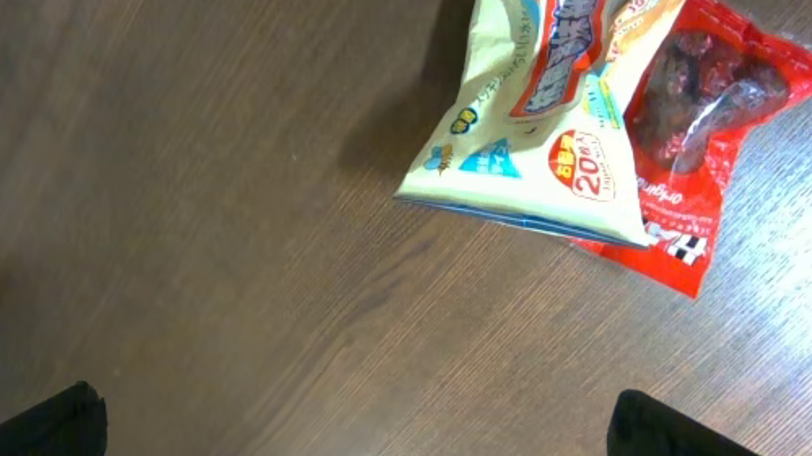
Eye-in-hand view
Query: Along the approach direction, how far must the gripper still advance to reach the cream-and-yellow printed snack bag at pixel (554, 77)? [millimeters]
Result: 221 mm.
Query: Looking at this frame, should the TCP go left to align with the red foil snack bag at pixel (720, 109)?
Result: No.
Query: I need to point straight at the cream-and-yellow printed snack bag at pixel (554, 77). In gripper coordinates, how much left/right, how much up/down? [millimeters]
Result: 106 mm right, 24 mm up.
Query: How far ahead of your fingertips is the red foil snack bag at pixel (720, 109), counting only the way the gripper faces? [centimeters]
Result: 21.6 cm.
